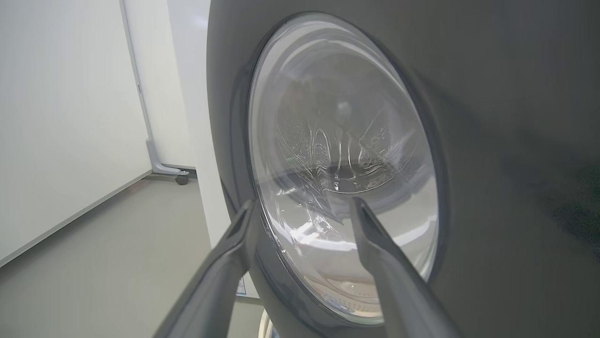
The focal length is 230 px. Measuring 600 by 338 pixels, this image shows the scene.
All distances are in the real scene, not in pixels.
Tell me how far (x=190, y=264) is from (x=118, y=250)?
0.281 meters

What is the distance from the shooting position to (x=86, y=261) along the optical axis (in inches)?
28.55

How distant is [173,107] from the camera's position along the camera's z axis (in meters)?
1.049

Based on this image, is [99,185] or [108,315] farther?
[99,185]

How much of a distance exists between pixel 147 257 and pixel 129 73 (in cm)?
81.7

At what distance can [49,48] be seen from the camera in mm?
710

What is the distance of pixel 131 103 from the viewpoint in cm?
106.1

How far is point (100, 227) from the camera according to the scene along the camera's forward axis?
873 mm

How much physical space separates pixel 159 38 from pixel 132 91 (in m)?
0.287

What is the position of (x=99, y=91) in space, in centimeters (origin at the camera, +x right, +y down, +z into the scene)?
(-82.3, -37.8, 91.1)

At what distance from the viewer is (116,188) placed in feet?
3.360

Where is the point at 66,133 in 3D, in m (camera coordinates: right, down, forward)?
(-0.841, -0.182, 0.796)

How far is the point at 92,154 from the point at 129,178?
0.723 feet

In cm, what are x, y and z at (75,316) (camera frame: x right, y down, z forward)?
(-57.9, 34.6, 56.4)

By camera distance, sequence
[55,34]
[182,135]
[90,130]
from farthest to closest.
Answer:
[182,135], [90,130], [55,34]

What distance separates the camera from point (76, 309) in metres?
0.583

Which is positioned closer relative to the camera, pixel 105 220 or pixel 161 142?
pixel 105 220

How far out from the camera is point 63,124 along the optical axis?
2.568 feet

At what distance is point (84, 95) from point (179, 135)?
379mm

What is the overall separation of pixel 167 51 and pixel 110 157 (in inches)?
20.44

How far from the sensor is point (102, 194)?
3.138ft

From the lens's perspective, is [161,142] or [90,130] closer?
[90,130]

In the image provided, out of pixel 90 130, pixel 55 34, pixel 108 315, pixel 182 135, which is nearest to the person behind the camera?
pixel 108 315
